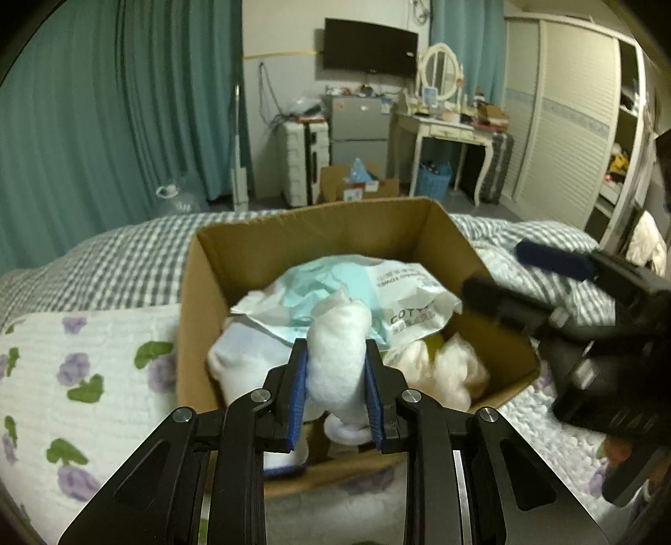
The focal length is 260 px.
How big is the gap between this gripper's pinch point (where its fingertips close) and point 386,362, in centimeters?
4.9

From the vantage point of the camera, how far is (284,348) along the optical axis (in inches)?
6.51

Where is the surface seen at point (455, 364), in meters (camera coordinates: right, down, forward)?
(0.078, 0.052, 0.146)

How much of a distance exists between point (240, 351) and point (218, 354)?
0.015m

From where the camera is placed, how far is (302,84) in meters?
1.434

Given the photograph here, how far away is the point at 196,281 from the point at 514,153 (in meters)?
2.641

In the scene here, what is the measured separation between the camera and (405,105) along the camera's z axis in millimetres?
1546

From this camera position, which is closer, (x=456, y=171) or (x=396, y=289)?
(x=396, y=289)

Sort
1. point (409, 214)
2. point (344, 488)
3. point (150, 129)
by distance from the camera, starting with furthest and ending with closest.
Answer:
1. point (150, 129)
2. point (409, 214)
3. point (344, 488)

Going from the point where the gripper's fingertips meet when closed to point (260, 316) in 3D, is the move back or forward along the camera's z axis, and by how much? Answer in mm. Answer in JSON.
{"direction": "forward", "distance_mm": 38}

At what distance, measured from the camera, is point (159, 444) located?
5.1 cm

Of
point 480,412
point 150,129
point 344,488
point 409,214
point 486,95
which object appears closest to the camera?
point 480,412

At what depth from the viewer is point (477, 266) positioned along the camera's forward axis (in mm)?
187

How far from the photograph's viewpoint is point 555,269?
119 millimetres

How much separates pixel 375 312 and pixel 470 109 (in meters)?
2.356

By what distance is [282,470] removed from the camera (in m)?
0.101

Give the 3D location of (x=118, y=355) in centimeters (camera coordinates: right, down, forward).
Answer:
(-22.5, 7.7, 19.5)

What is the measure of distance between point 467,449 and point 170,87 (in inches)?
86.78

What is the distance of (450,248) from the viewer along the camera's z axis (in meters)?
0.216

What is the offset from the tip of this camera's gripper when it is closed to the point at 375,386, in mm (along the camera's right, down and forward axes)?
(15, 2, -45)

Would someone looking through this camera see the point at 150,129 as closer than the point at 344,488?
No

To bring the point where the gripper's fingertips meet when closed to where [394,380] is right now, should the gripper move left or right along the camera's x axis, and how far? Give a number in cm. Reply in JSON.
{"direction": "right", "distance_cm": 2.3}

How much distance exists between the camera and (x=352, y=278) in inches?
7.51

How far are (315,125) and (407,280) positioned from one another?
4.842ft

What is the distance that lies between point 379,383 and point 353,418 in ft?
0.095

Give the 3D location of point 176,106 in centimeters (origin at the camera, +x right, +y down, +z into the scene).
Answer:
(-113.1, -127.1, 129.1)
